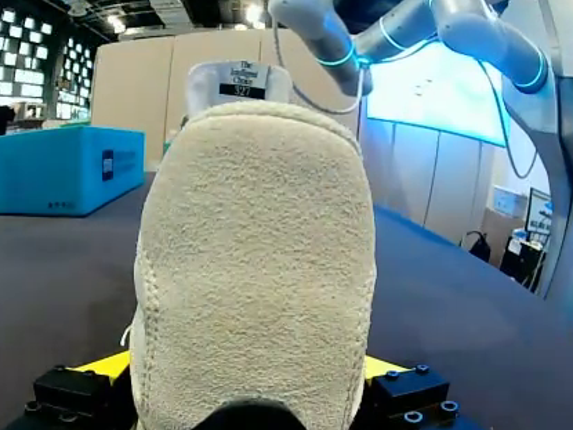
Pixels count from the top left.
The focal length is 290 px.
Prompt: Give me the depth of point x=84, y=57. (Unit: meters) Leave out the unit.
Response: 4.613

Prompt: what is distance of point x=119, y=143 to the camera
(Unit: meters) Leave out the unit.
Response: 0.499

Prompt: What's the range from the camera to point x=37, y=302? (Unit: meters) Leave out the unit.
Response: 0.153

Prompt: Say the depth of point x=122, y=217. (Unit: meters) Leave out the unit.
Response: 0.388

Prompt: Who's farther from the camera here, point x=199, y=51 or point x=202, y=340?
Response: point x=199, y=51

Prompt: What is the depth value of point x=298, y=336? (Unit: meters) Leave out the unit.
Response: 0.069

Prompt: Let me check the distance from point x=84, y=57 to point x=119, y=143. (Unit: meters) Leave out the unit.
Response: 6.661

